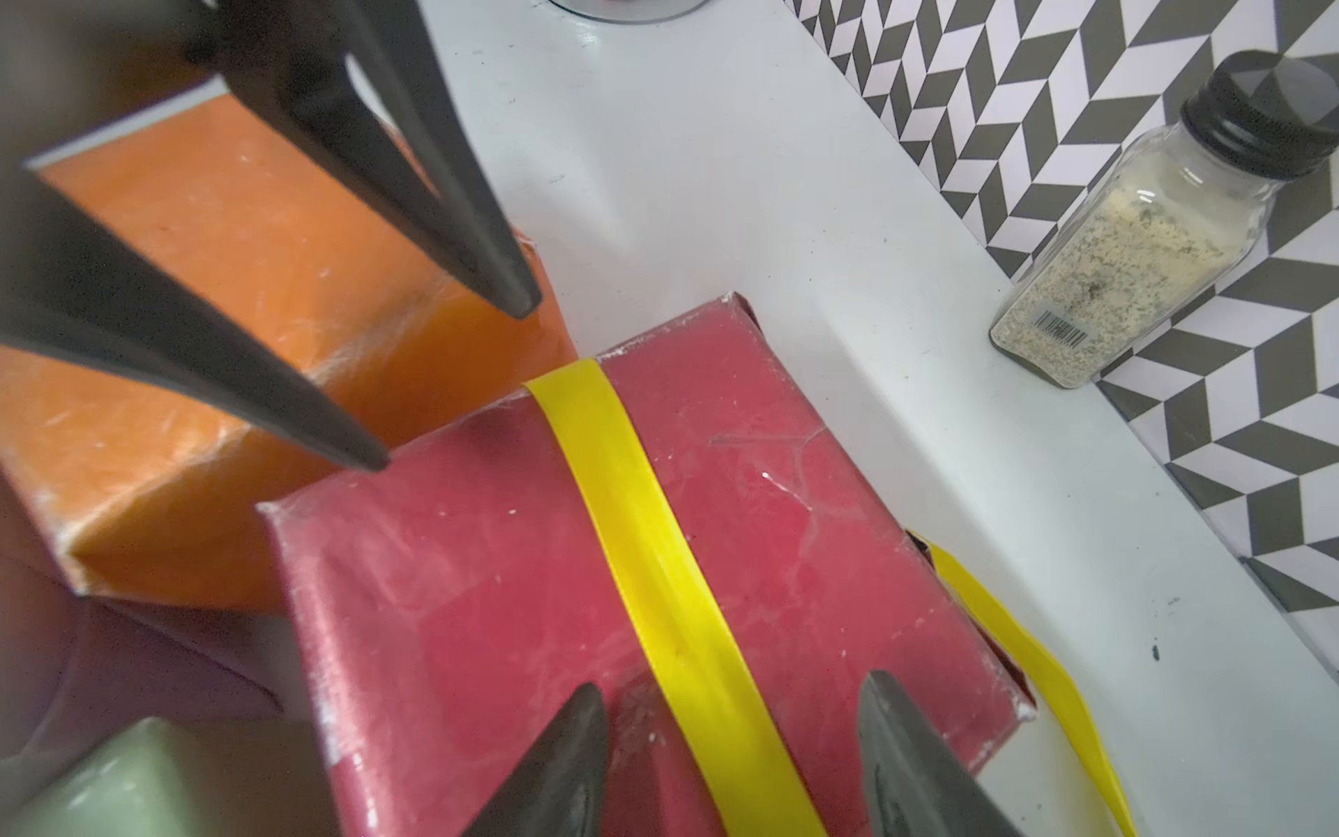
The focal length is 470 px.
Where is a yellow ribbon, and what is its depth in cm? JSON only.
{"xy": [699, 667], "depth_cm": 9.9}
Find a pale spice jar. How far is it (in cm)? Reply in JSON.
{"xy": [1169, 222], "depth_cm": 18.5}
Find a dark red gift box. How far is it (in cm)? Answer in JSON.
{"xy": [453, 594], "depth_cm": 10.6}
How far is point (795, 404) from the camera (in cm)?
13.2
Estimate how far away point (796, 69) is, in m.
0.382
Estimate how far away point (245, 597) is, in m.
0.149
